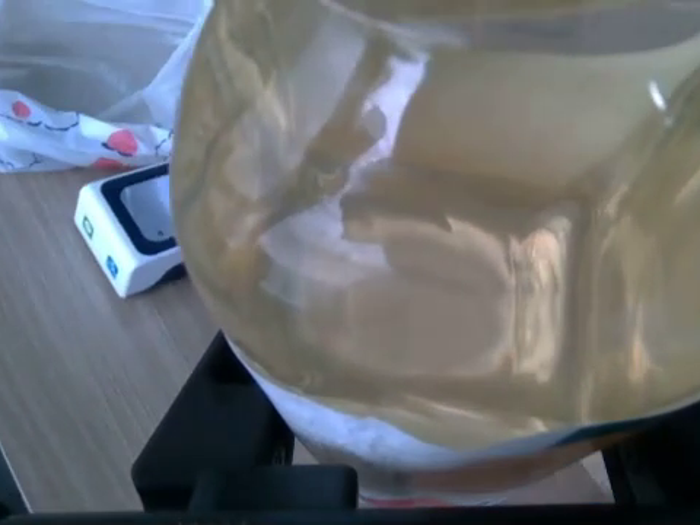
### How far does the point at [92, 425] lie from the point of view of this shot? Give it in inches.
Maybe 15 inches.

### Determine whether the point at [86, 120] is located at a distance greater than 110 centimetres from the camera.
No

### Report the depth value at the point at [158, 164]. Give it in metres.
Depth: 0.49 metres.

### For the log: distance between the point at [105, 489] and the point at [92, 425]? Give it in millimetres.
It comes to 49 millimetres.

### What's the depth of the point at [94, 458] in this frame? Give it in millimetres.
372 millimetres or so.

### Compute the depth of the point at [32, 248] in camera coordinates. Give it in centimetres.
I'd say 44 centimetres.

